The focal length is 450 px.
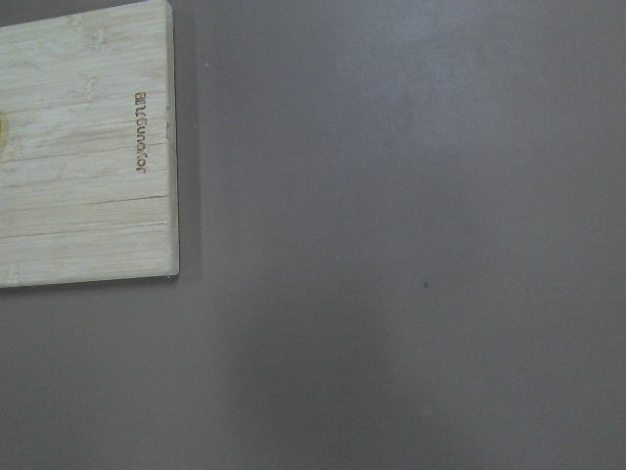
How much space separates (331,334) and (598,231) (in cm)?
21.2

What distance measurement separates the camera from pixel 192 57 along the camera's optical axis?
1.304ft

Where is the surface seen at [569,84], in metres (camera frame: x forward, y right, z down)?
(0.344, 0.195, -0.114)

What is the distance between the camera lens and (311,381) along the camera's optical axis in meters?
0.354

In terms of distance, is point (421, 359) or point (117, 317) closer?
point (421, 359)

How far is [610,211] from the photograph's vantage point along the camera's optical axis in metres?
0.331

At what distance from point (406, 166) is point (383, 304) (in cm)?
10.9

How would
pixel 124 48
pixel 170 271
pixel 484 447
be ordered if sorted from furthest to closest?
1. pixel 124 48
2. pixel 170 271
3. pixel 484 447

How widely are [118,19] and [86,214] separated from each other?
174 millimetres

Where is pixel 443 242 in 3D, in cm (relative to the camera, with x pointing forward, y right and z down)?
(34.8, 9.9, 0.7)

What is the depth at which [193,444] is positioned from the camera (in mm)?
364

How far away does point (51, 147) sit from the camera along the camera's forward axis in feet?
1.292

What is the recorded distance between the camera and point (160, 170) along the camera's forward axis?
0.374 meters

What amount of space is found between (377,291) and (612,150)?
0.204 m

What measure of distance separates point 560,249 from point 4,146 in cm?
47.2

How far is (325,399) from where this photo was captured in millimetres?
350

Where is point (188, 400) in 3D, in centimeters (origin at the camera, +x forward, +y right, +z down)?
(36.8, -10.2, 13.6)

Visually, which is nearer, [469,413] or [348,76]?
[469,413]

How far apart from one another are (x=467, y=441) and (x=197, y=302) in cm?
23.4

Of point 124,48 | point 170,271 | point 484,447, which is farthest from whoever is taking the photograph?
point 124,48

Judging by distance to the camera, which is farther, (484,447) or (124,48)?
(124,48)

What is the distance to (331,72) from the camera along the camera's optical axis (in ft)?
1.233

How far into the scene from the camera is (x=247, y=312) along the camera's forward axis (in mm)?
367
